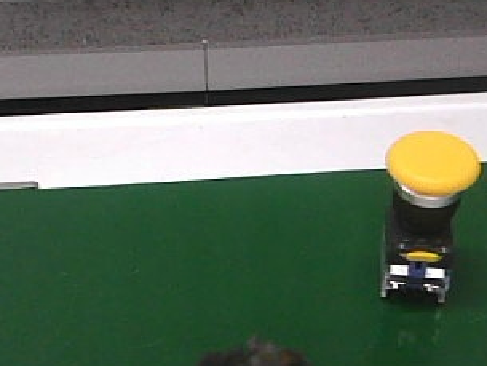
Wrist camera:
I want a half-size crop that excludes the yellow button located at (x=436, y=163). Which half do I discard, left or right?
right
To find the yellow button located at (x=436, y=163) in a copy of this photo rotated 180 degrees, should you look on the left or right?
left
